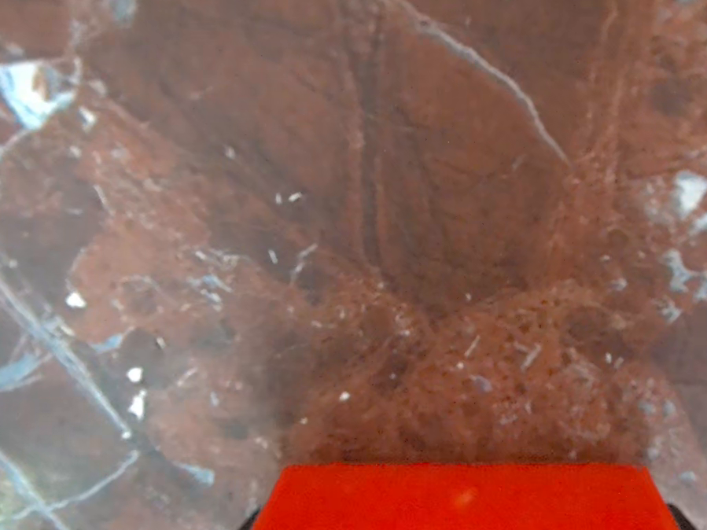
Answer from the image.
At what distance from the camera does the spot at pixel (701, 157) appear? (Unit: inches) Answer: 3.0 in or so.
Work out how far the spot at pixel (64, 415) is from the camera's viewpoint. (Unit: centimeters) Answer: It's about 11.1 cm away.
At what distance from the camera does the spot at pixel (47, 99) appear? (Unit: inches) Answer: About 3.8 in.
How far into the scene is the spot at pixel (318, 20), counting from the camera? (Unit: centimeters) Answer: Roughly 8.4 cm.
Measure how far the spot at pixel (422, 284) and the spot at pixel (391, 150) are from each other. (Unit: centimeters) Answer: The distance is about 2.2 cm.
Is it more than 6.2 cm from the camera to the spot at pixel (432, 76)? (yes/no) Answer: yes
